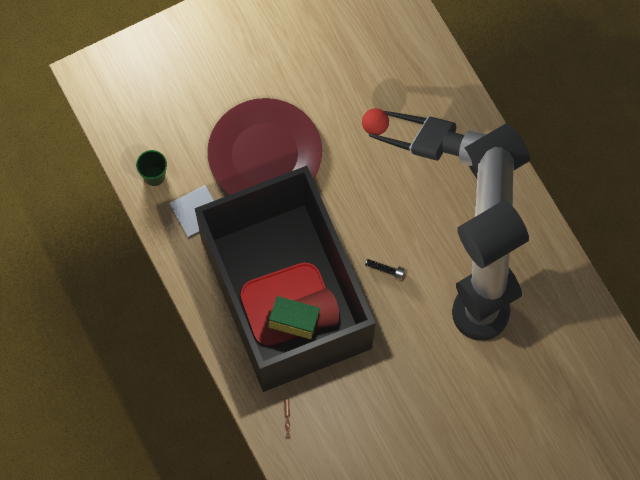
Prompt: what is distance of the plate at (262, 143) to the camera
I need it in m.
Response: 3.83 m

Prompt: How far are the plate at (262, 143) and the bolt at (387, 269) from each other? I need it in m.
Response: 0.42 m

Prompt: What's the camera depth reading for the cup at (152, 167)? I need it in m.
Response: 3.81 m

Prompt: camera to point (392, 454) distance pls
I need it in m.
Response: 3.61 m

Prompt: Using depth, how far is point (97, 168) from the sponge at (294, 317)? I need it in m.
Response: 1.12 m

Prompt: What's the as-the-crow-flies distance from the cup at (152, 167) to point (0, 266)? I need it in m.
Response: 0.76 m

